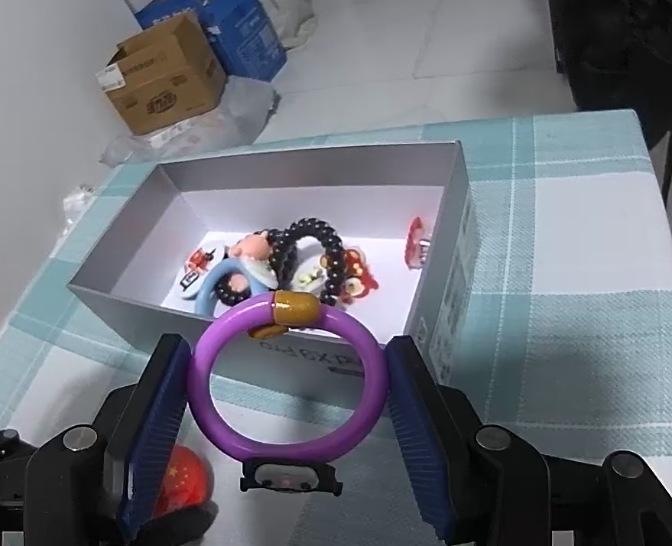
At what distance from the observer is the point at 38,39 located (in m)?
0.898

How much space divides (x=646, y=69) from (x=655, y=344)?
27.8cm

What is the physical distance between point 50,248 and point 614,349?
119.6 cm

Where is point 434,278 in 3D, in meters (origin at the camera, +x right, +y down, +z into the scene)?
(0.033, 0.002, 0.155)

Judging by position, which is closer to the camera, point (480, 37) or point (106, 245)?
point (106, 245)

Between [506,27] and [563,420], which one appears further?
[506,27]

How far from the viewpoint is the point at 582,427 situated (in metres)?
0.155

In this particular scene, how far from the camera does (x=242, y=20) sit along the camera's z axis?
1.208m

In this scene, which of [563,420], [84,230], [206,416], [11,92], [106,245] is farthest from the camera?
[11,92]

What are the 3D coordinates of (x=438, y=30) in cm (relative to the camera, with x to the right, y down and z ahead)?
(32.2, -71.1, 125.4)

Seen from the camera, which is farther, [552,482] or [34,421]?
[34,421]

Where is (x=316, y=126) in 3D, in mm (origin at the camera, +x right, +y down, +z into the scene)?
(-47, -365, 1139)

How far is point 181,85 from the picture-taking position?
3.424 ft

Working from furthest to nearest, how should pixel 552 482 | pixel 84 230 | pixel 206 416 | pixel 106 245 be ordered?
pixel 84 230, pixel 106 245, pixel 206 416, pixel 552 482

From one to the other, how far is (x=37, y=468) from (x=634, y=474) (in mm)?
104

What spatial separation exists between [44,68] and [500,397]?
4.020 feet

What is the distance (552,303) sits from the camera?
192 mm

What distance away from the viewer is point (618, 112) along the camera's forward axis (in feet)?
0.794

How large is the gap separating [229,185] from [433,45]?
1.171 m

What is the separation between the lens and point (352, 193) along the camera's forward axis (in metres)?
0.230

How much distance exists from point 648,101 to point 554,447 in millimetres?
338

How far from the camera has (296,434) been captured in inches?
7.76

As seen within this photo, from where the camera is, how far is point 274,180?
0.244m
